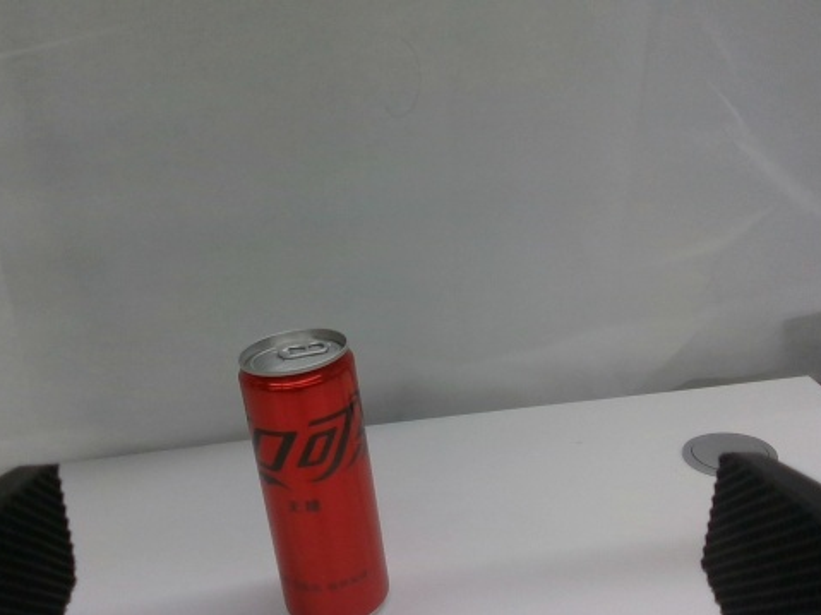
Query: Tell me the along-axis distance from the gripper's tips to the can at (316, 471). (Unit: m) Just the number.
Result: 0.211
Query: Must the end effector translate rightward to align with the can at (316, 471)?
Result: no
